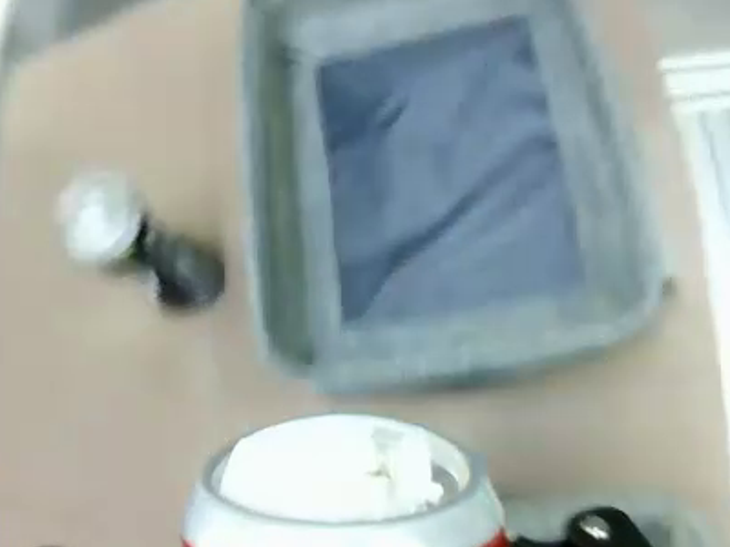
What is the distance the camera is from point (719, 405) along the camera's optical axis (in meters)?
0.358

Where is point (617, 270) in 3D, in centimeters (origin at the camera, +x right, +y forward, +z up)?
(15.4, 38.6, 0.3)

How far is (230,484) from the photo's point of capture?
0.342ft

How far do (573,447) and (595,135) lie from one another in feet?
0.654

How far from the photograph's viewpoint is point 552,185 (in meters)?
0.421

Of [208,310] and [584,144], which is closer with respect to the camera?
[584,144]

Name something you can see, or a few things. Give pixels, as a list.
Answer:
- basket (440,350)

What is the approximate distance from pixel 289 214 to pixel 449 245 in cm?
11.0

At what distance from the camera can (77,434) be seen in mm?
479

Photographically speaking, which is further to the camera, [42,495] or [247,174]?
[42,495]

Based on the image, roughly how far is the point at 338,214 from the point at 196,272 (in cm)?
10.6

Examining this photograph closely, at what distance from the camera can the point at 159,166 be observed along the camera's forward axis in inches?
20.42

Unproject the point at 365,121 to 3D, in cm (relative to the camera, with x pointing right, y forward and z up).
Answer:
(0.2, 46.9, 11.0)

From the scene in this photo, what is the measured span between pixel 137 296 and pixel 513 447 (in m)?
0.301

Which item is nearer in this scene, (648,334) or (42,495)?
(648,334)

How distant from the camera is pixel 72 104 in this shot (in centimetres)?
57.0

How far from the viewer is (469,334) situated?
0.406m

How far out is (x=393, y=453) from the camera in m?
0.110
